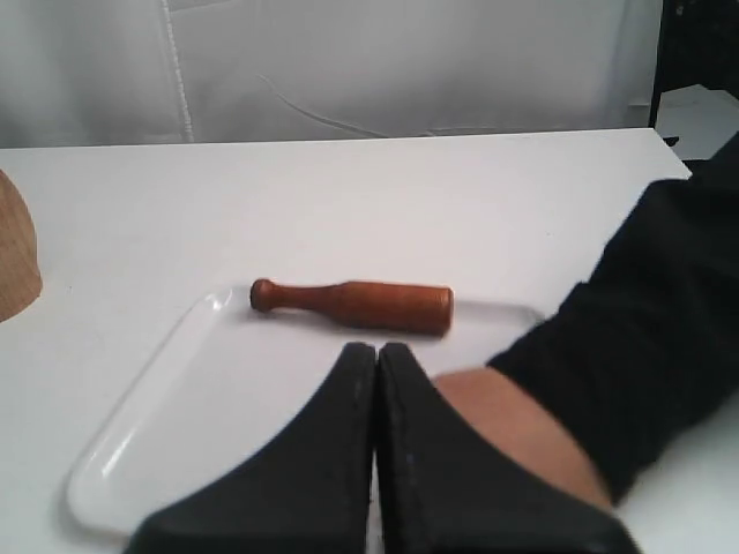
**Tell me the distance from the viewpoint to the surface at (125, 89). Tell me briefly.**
Approximately 31.8 inches.

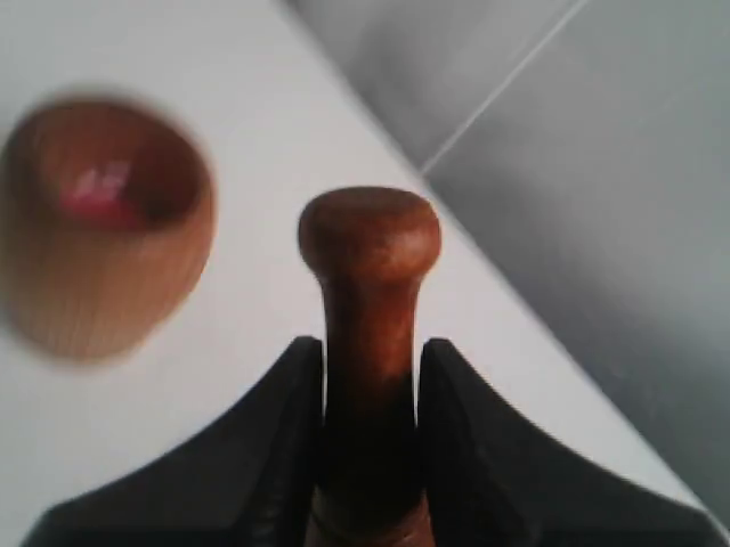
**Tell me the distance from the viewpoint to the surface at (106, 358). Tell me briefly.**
Approximately 12.6 inches.

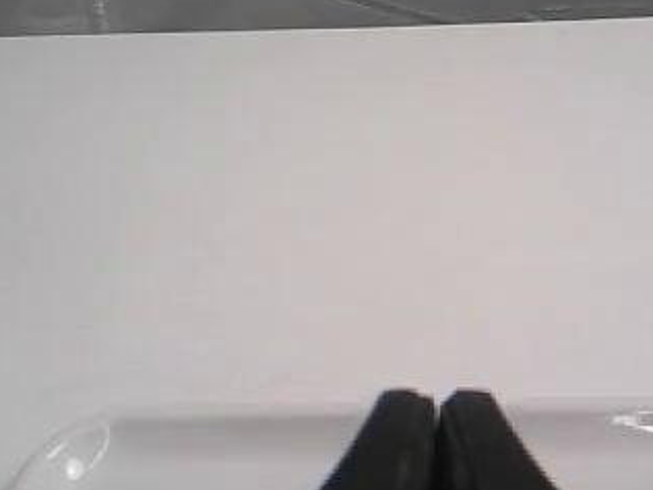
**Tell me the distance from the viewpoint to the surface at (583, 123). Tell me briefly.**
Approximately 22.4 inches.

